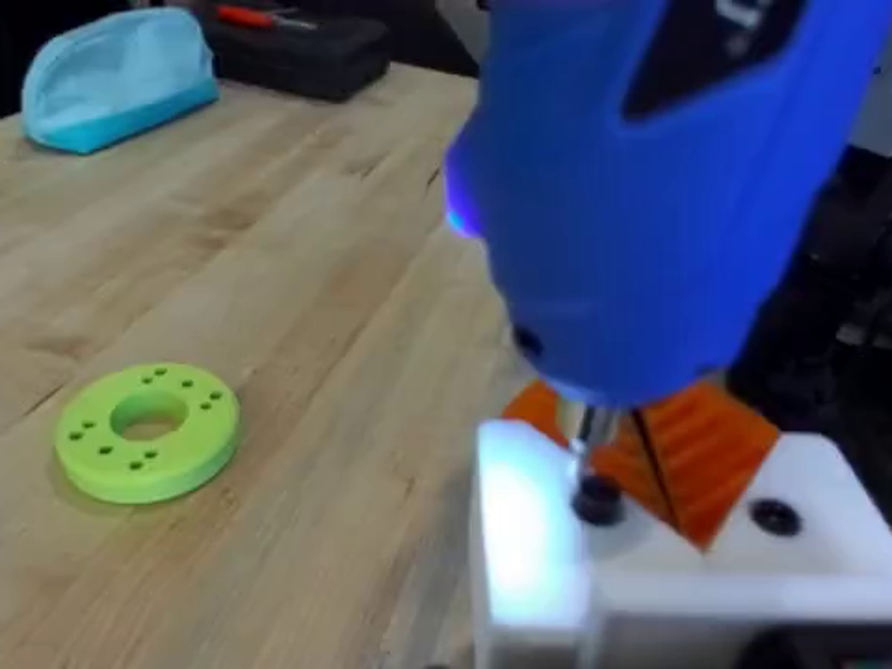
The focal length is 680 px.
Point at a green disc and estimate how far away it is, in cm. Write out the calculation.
Position in the image: (129, 465)
Edges: (58, 432), (236, 432)
Size in pixels = 236 - 58 = 178 px
Physical size: about 8.6 cm
Depth = focal length * physical size / size in pixels = 680 * 8.6 / 178 = 32.9 cm
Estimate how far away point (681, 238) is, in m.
0.08
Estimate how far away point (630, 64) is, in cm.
6.7
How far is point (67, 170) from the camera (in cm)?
59.9
